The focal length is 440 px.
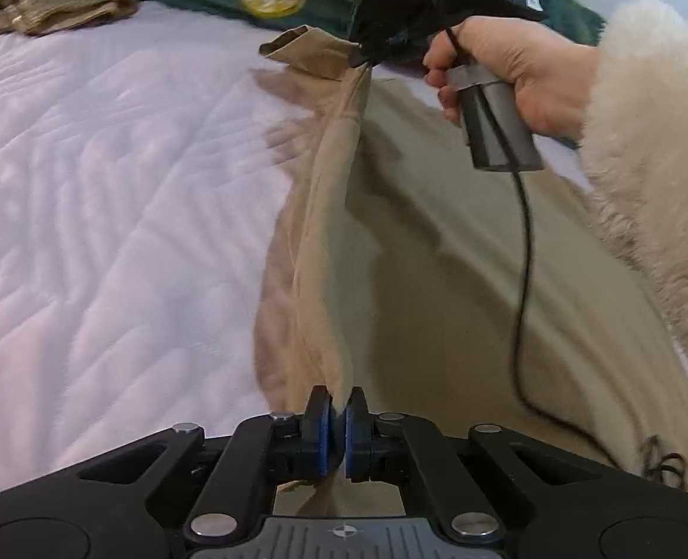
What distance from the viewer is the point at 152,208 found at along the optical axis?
26.0 cm

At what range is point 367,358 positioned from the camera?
9.49 inches

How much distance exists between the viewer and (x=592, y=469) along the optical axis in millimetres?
67

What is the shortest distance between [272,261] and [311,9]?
537 mm

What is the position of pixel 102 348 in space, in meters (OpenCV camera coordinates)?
(-0.112, 0.032, 0.181)

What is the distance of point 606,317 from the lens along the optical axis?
37.6 centimetres

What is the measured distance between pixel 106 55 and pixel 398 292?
1.352 ft

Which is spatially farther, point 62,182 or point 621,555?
point 62,182

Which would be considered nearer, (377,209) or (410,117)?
(377,209)

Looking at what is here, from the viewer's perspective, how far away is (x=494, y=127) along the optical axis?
23.7 centimetres

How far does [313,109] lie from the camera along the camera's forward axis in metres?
0.45

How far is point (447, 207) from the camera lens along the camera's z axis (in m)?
0.39

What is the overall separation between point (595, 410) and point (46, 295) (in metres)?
0.35

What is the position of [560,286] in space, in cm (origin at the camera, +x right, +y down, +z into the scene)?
(20.1, 0.6, 37.6)

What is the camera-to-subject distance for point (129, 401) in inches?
6.68

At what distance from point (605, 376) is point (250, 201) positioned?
305 mm

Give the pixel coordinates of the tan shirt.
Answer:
(329, 249)

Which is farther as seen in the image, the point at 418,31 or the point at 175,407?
the point at 418,31
